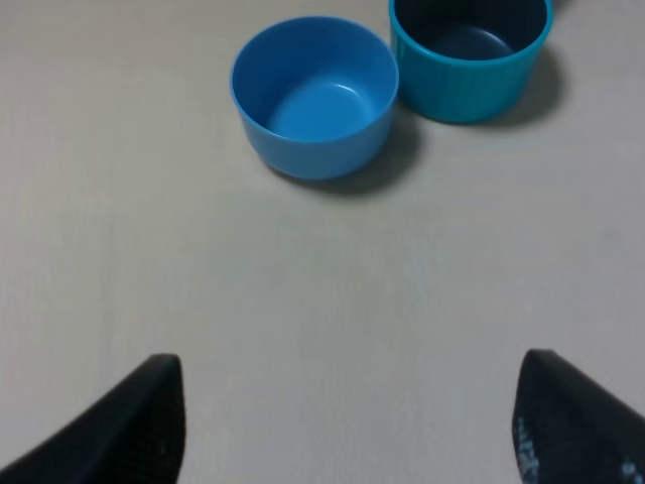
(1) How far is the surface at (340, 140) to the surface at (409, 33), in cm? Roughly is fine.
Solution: 15cm
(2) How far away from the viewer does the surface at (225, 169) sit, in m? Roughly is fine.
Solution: 0.43m
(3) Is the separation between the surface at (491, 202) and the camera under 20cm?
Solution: nope
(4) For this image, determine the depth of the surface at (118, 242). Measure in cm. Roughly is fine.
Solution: 41cm
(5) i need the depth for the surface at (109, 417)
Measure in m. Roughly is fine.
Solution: 0.09m
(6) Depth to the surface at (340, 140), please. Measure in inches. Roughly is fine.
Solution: 15in
